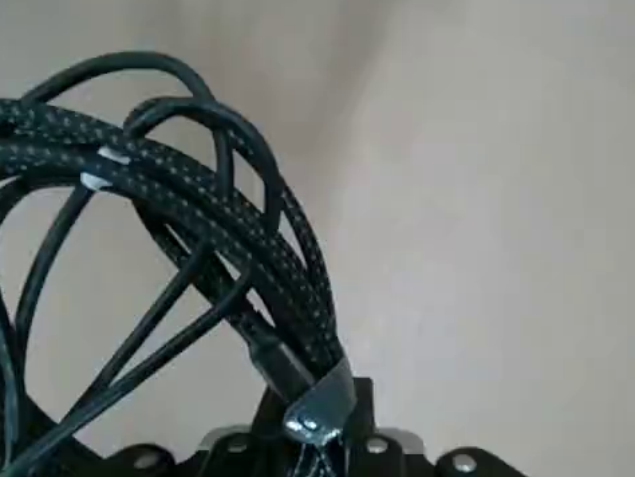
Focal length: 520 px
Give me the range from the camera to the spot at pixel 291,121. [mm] Somewhere near 379 millimetres.
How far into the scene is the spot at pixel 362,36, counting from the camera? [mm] It's 349 millimetres away.
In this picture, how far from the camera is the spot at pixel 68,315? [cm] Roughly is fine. Somewhere near 45 centimetres.
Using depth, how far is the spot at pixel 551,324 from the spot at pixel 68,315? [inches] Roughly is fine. 16 inches or so.
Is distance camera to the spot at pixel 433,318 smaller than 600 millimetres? Yes.
